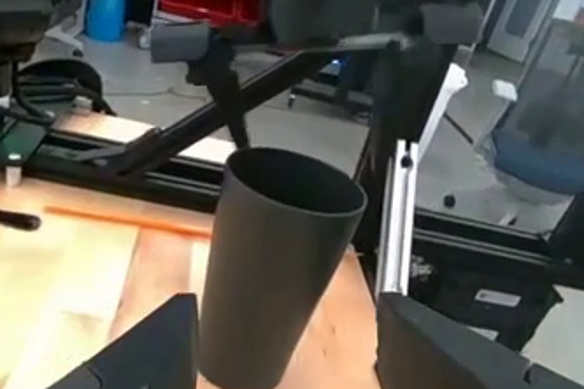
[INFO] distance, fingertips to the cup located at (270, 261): 0.17 metres.
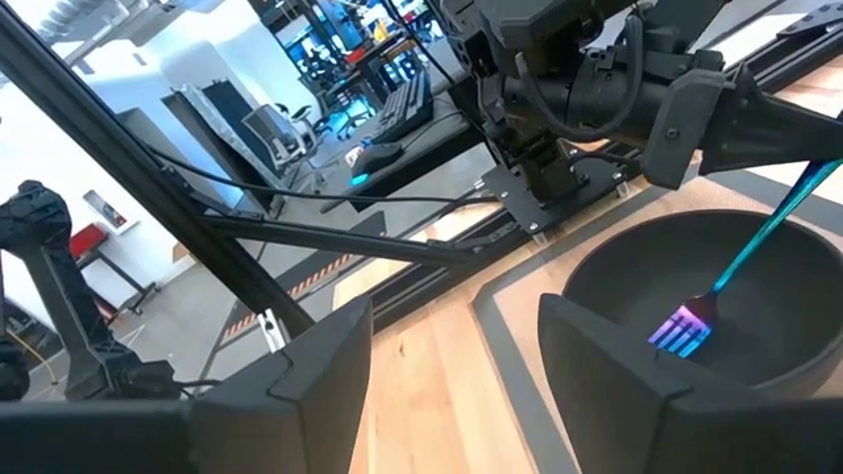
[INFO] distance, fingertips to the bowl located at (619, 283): 0.25 metres.
